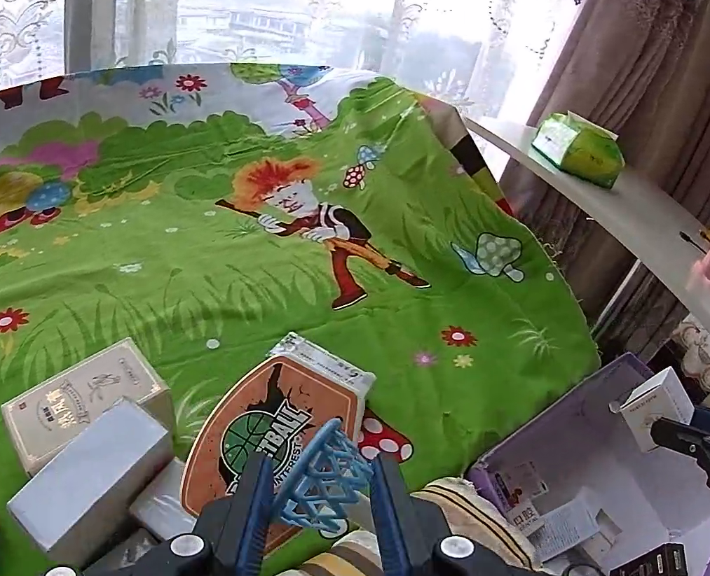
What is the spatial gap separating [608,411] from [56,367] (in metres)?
0.598

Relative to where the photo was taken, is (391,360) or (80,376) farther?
(391,360)

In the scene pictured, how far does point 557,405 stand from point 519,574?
1.087ft

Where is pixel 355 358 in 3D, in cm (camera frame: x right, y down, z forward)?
(0.1, 5.6, 34.2)

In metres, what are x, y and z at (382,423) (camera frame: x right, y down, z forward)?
(0.021, 0.097, 0.300)

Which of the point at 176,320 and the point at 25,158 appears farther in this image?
the point at 25,158

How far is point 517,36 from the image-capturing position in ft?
2.571

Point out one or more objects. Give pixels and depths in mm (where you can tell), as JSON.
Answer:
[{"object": "green cartoon sheet", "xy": [187, 260], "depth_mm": 393}, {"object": "toy basketball hoop", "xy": [280, 427]}, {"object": "purple box", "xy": [536, 435]}]

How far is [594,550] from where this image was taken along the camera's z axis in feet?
1.142

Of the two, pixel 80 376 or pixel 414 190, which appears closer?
pixel 80 376

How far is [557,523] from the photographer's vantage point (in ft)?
1.046

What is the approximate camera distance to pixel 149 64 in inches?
21.08

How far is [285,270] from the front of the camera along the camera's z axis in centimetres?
41.1

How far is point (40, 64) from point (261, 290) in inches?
19.82

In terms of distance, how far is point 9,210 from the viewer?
0.386 meters

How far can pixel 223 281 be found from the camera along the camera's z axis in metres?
0.379

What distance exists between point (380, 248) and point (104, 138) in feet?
1.257

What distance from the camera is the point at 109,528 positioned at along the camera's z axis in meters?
0.160
